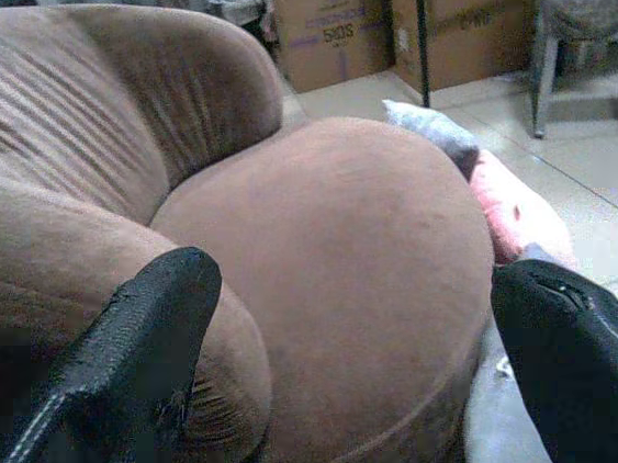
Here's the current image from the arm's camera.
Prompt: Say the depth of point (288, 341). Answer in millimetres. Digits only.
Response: 465

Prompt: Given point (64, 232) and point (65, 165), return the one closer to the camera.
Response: point (64, 232)

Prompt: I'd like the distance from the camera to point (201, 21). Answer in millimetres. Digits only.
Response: 859

